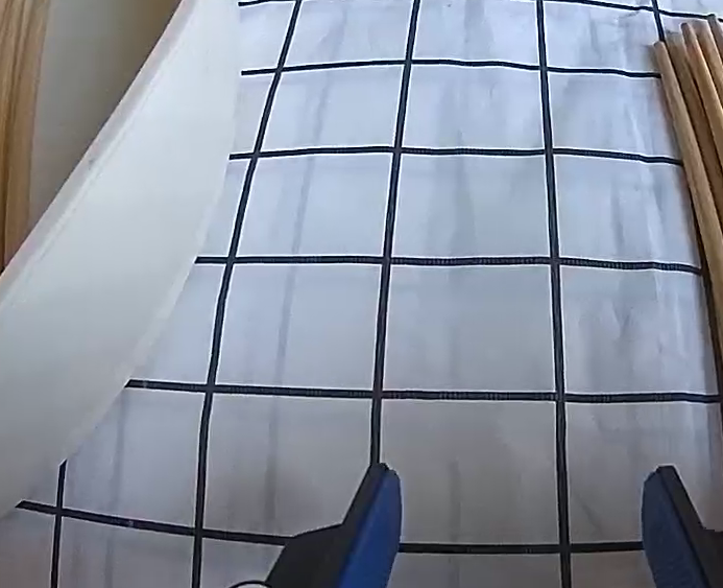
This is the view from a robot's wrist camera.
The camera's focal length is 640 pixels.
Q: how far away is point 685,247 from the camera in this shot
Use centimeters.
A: 16.9 cm.
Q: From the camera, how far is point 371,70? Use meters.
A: 0.213 m.
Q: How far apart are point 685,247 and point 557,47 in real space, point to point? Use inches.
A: 3.5 in.
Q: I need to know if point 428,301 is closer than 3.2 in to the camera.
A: No.
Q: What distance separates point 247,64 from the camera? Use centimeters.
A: 22.6 cm.
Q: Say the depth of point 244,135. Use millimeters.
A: 210 mm.
